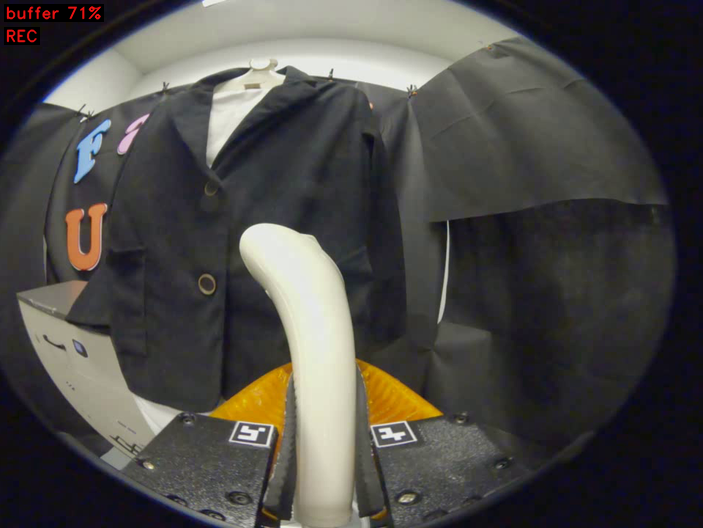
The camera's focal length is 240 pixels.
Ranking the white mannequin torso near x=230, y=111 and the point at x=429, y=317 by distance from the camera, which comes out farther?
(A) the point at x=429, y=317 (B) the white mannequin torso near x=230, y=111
A
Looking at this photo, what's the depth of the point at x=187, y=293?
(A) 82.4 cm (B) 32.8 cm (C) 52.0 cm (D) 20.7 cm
D
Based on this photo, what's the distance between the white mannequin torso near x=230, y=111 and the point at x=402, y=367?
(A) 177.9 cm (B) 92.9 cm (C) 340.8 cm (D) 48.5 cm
B
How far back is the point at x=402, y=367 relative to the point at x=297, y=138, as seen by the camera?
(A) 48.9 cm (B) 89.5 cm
A
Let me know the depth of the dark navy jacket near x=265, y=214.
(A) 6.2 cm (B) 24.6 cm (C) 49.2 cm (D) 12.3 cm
B
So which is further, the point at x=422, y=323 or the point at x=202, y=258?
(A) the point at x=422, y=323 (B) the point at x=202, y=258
A
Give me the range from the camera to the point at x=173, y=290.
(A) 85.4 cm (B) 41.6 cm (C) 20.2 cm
C
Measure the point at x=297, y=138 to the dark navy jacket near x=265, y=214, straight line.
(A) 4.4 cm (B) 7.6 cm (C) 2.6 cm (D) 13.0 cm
D
